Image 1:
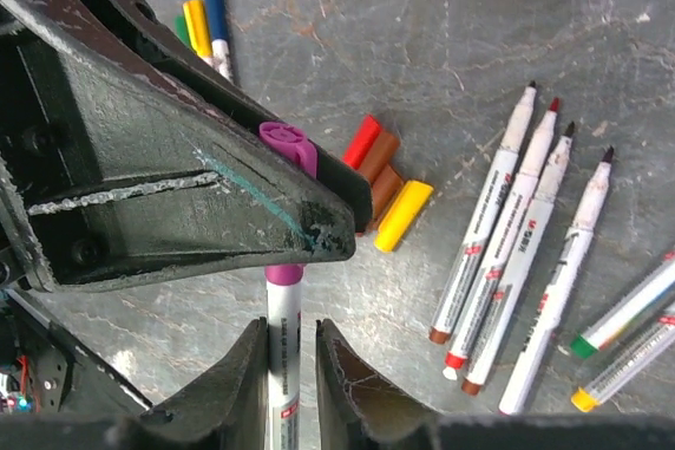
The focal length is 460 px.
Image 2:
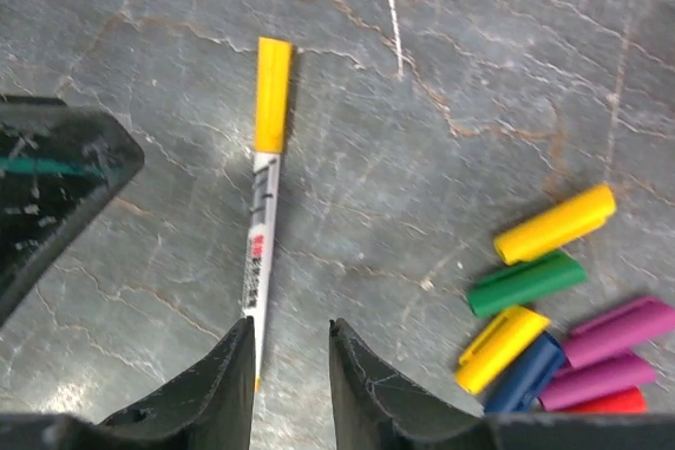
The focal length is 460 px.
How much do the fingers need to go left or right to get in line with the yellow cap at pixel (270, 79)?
Close to 0.7 cm left.
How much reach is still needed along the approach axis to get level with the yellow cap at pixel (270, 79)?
8.1 cm or so.
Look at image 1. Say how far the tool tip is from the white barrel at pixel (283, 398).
2.1 cm from the fingertips.
